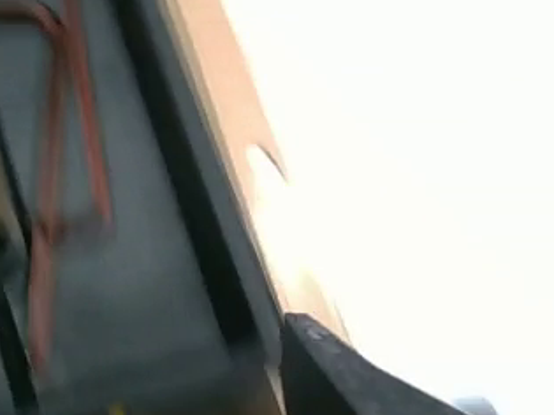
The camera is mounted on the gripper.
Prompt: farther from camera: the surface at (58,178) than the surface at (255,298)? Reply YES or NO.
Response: YES

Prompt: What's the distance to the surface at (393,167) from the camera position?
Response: About 45.7 centimetres from the camera.

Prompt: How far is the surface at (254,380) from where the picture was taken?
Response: Depth: 23.4 centimetres.

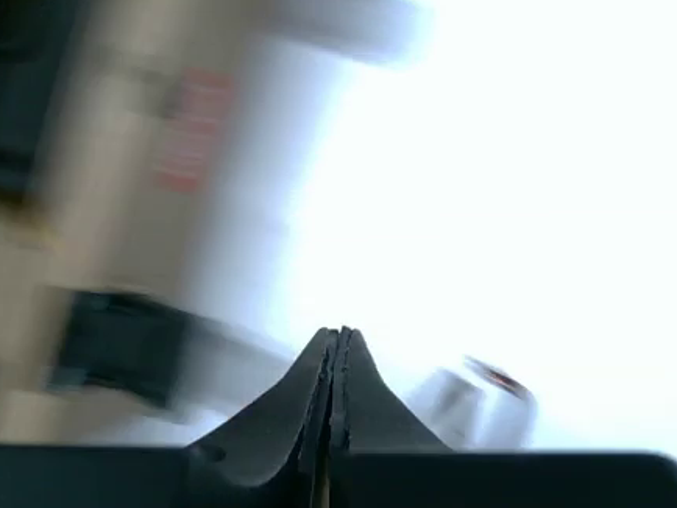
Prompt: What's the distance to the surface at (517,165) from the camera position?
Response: About 41.0 centimetres from the camera.

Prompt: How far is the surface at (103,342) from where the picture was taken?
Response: Depth: 30.5 centimetres.

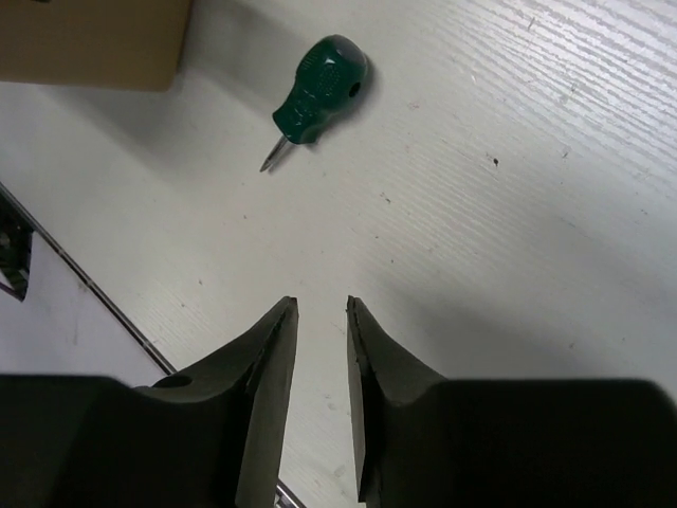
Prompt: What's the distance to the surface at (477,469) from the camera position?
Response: About 3.0 centimetres from the camera.

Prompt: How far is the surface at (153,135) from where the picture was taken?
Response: Depth: 32.7 centimetres.

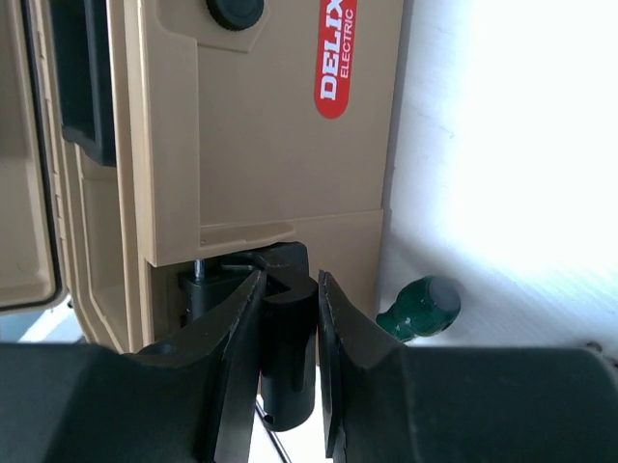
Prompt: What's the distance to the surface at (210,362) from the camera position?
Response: About 6.6 centimetres from the camera.

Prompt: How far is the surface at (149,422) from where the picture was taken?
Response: Depth: 4.9 centimetres.

